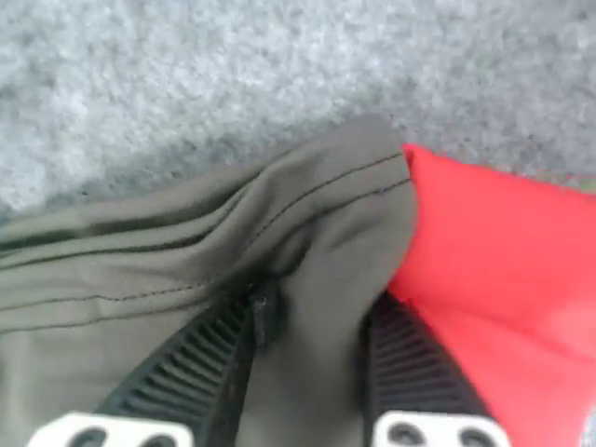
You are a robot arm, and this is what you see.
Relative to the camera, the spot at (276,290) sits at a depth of 124 mm.
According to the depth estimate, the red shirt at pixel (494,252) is 114 mm from the camera.
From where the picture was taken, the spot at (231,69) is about 110 mm away.
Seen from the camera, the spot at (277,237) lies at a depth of 119 mm.
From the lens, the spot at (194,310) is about 126 mm away.
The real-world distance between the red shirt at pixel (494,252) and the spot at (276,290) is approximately 62 mm.
